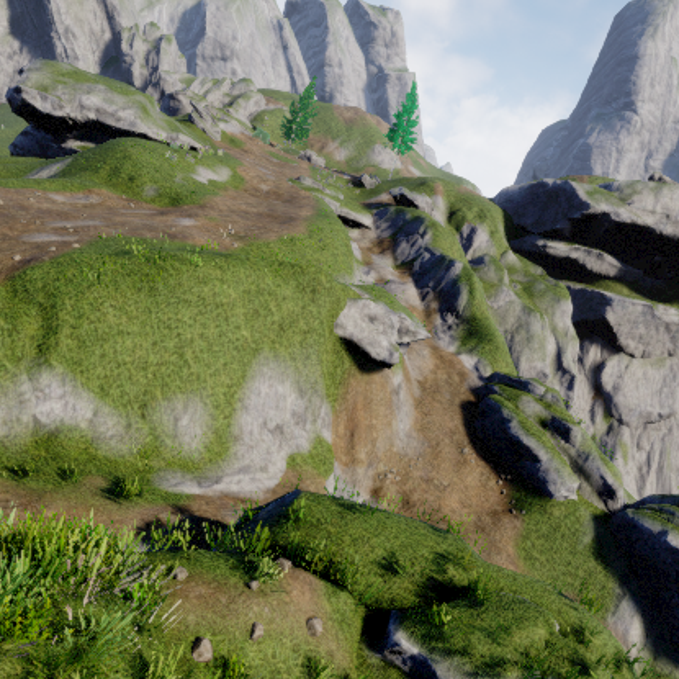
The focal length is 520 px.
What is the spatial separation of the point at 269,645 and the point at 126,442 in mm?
10273

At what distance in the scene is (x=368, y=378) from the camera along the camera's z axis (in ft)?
76.3

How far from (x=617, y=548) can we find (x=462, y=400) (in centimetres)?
1038

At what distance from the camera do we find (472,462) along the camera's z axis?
24461 millimetres

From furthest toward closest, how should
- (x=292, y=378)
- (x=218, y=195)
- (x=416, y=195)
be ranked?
(x=416, y=195)
(x=218, y=195)
(x=292, y=378)

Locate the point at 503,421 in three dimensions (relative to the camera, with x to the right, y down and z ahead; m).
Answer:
(8.18, 4.09, 25.08)

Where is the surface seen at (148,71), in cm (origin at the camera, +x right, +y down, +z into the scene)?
(-2845, -4024, 8624)

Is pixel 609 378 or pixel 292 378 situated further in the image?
pixel 609 378

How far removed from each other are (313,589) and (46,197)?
2448 centimetres

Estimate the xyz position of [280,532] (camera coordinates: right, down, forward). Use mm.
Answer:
(-1251, 4241, 11282)

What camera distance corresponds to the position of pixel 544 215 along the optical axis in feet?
186

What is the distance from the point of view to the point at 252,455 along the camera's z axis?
1907 centimetres

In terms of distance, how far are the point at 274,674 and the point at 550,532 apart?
17.1 metres

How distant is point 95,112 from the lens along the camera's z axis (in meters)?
42.2

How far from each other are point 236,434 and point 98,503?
5632 mm

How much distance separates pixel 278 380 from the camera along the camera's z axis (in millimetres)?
20765

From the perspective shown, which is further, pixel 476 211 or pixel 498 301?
pixel 476 211

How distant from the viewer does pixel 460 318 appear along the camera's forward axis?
34.4 m

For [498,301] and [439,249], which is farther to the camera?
[498,301]

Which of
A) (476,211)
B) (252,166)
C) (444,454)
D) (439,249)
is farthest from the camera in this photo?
(476,211)

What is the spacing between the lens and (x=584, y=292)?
53.7m

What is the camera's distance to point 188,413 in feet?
60.1

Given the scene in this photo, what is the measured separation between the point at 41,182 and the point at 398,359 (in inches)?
799
